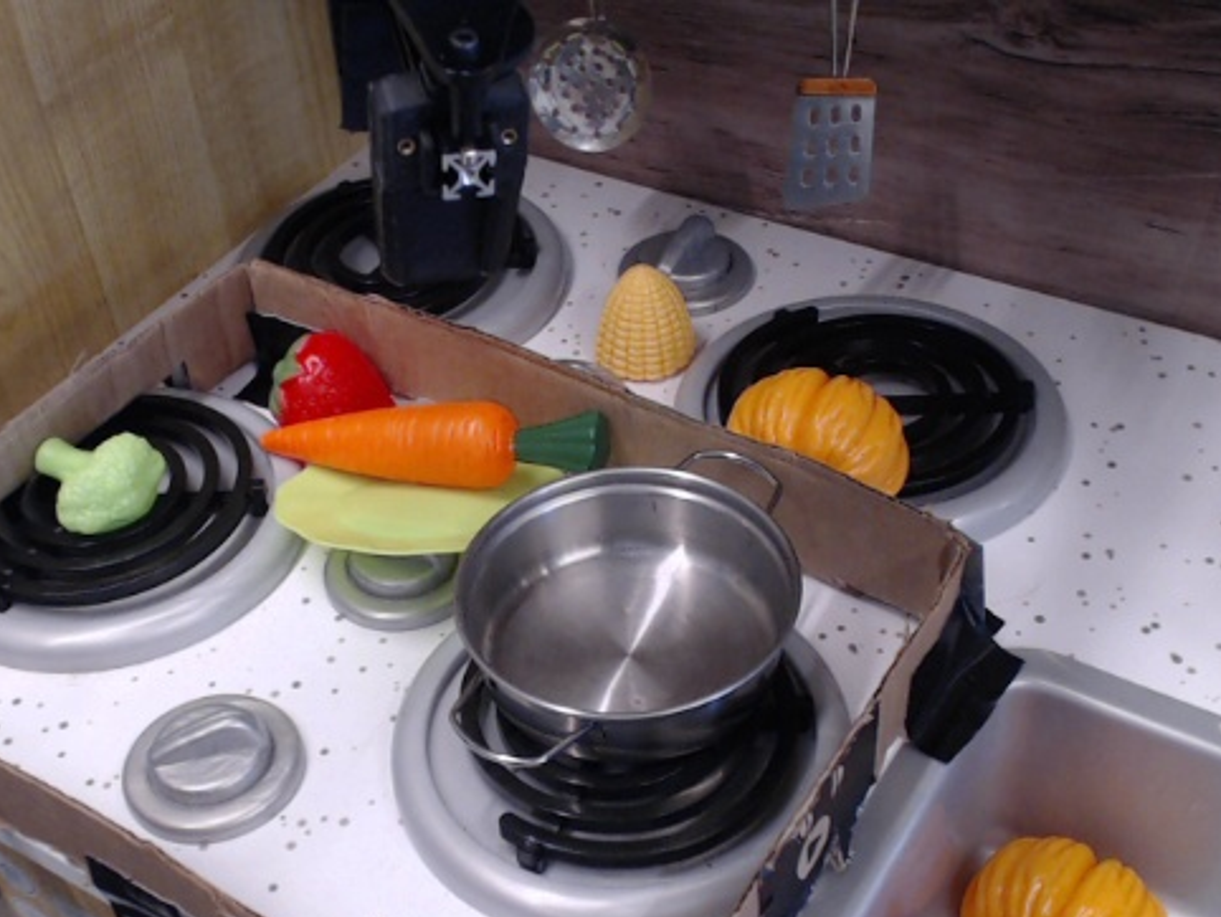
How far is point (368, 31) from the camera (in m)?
0.34
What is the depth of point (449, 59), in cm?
27.7
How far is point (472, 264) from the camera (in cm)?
33.3
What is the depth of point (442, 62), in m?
0.28
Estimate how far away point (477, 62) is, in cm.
27.7
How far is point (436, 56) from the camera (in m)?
0.28
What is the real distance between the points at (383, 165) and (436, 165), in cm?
1.1
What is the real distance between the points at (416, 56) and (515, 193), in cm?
3.3
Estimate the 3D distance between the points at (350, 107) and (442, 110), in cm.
8.0
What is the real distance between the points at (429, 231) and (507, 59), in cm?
5.2
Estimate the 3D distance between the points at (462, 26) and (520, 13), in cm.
1.2
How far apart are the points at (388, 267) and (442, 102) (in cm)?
4.6
